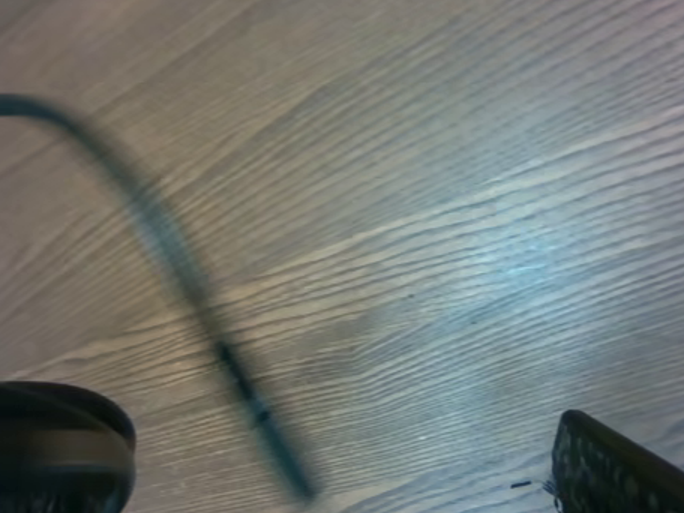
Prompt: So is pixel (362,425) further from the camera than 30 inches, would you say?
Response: no

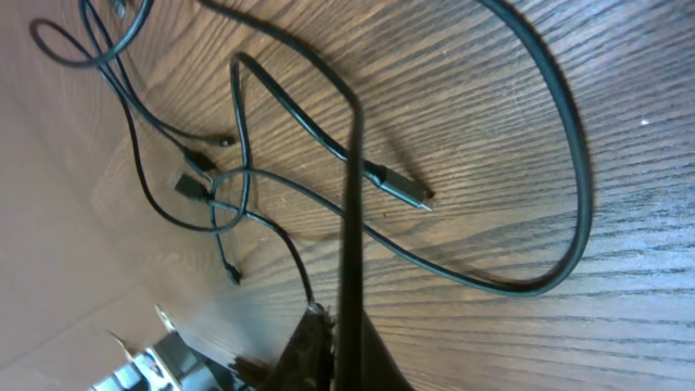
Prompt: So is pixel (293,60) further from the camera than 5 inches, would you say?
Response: yes

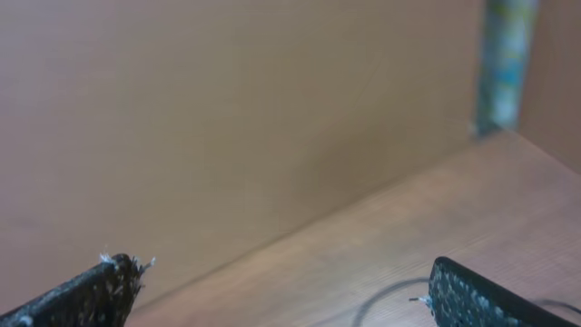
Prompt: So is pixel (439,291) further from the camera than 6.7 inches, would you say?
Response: no

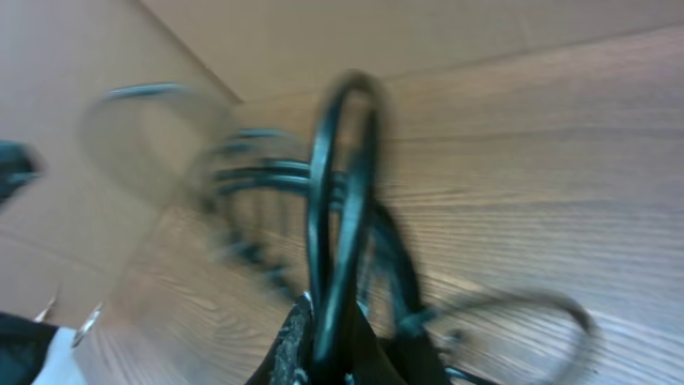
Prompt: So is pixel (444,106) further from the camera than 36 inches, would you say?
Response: no

